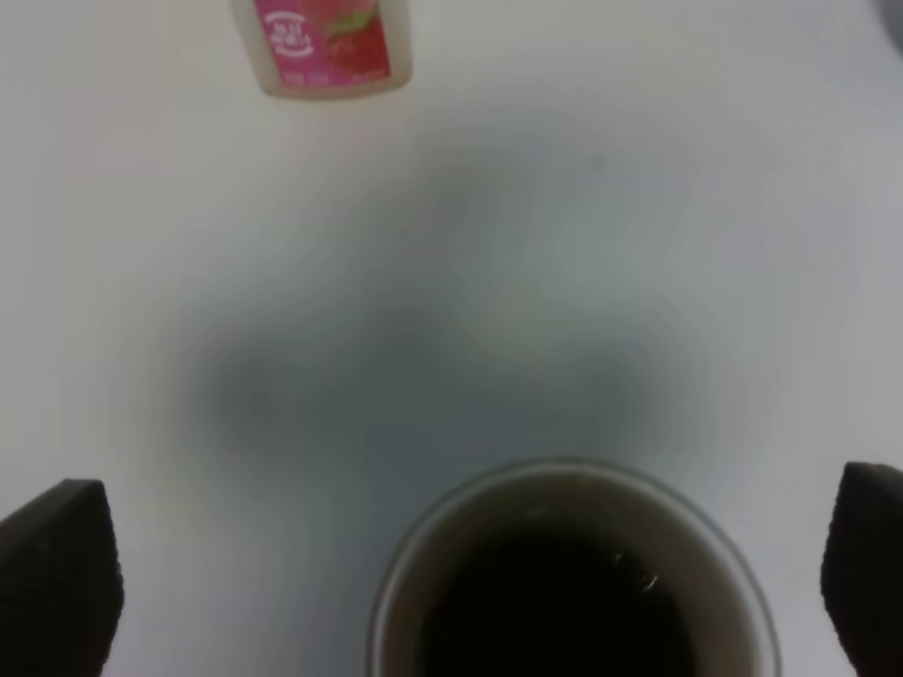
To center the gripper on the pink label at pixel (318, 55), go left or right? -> Left.
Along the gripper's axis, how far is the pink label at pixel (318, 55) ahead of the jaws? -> Around 22.2 centimeters.
